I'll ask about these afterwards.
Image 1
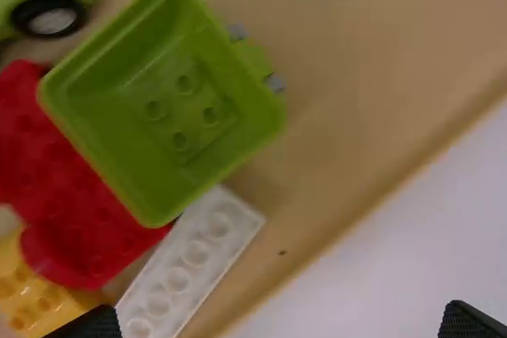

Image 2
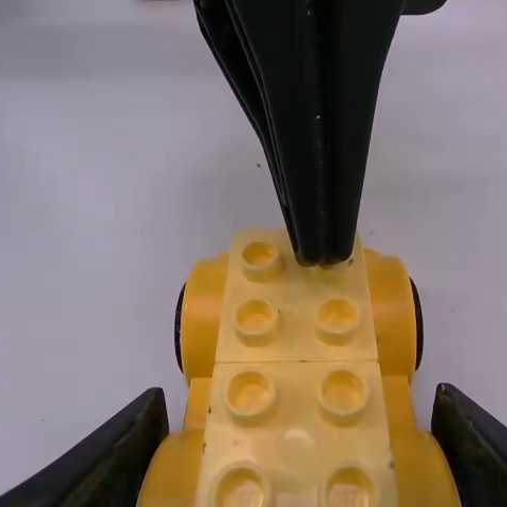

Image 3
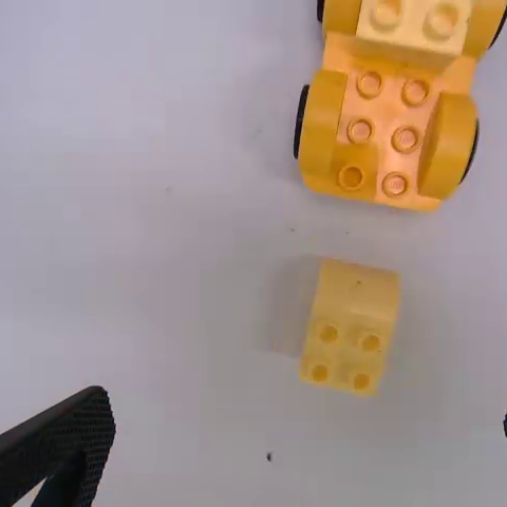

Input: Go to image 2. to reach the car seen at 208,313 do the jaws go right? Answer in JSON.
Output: {"value": false}
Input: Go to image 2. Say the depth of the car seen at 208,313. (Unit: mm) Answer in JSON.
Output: {"value_mm": 96}
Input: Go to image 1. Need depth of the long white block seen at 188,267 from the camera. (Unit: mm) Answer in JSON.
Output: {"value_mm": 162}
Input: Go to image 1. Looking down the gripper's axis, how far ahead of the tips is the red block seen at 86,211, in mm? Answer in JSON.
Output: {"value_mm": 58}
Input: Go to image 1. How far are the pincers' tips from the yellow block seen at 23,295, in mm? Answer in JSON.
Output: {"value_mm": 132}
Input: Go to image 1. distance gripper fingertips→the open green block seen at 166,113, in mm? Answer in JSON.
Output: {"value_mm": 95}
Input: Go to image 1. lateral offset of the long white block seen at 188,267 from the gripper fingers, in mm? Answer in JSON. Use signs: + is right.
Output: {"right_mm": -43}
